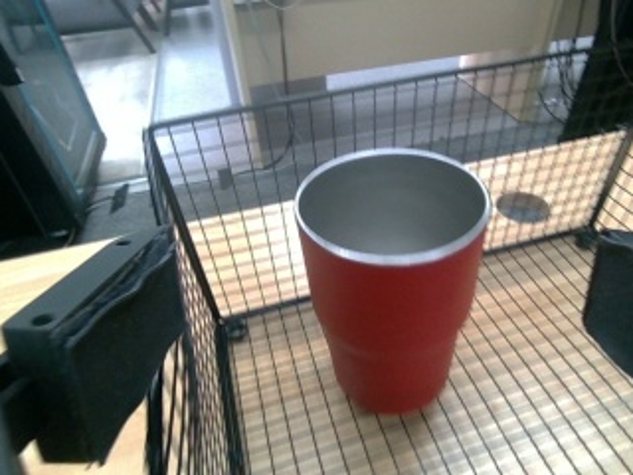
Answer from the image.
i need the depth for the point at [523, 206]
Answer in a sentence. The point at [523, 206] lies at roughly 0.40 m from the camera.
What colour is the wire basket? Black
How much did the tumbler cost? I can't tell the tumbler's price from the photo.
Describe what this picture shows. An empty metal tumbler stands in a wire basket on a wooden surface, with dark gripper fingers at the edges of the view.
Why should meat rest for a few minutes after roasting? Resting helps the meat keep more of its juices when it is cut.
